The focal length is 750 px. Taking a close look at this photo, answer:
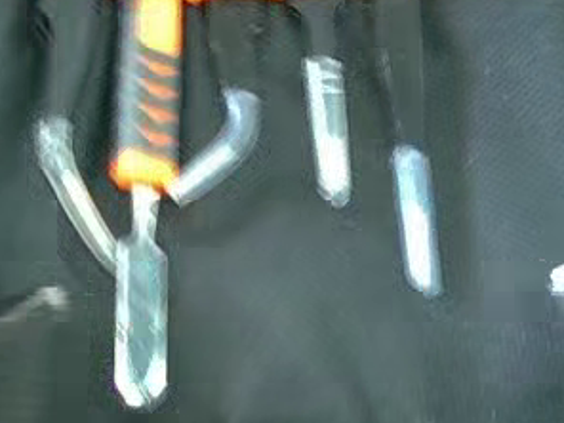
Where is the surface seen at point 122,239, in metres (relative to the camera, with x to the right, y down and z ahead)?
(-0.026, 0.004, 0.120)

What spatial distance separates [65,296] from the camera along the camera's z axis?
0.366ft

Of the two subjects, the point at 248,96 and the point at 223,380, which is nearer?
the point at 223,380

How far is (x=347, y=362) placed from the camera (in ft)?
0.371

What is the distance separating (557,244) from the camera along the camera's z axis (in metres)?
0.124

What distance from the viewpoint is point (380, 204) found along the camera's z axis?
12.7 centimetres

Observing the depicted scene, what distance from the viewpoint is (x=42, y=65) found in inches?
5.04

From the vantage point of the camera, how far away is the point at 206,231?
12.3 centimetres

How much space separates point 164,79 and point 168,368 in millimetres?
51

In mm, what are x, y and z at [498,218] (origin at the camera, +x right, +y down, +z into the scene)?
(36, 1, 126)

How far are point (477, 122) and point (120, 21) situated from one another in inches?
2.61

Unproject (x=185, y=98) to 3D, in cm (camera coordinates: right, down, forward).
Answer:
(-1.7, -2.0, 13.3)

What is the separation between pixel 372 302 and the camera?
4.68 inches

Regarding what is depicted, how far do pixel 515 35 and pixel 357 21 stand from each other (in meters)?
0.030

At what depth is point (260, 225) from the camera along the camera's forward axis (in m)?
0.125

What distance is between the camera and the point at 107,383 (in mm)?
108

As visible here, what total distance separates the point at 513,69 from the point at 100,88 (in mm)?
75

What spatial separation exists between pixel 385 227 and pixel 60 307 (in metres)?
0.054

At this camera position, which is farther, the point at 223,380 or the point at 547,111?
the point at 547,111

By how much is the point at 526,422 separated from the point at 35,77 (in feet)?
0.312
